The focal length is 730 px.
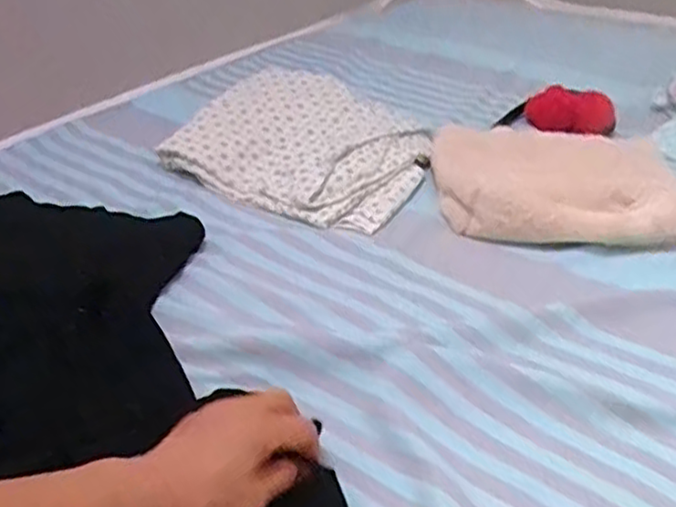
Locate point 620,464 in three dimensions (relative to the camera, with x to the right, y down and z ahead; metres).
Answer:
(0.219, 0.164, 0.563)

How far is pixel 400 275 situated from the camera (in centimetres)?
74.6

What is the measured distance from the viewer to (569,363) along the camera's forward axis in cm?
65.4

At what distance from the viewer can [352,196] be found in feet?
2.860

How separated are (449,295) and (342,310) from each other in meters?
0.119

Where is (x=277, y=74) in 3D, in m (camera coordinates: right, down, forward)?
(-0.089, -0.265, 1.074)

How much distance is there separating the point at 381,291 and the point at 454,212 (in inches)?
7.90

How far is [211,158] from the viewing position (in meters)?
0.956

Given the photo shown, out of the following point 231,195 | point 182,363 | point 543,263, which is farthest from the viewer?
point 231,195

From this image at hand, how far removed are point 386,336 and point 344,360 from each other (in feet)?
0.170

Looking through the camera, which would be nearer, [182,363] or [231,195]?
[182,363]

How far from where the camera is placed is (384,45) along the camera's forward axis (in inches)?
55.38

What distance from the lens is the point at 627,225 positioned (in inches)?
31.51

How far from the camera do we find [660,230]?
80.6 centimetres

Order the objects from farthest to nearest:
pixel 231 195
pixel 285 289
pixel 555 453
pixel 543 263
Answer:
pixel 231 195 > pixel 543 263 > pixel 285 289 > pixel 555 453

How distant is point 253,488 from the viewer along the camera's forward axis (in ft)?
1.460

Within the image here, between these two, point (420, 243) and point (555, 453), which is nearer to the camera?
point (555, 453)

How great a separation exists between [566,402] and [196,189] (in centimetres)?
56.1

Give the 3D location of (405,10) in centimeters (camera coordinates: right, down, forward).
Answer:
(15.2, -54.6, 162.9)

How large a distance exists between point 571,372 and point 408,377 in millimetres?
153

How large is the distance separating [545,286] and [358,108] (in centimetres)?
40.8

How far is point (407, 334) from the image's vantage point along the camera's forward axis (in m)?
0.651
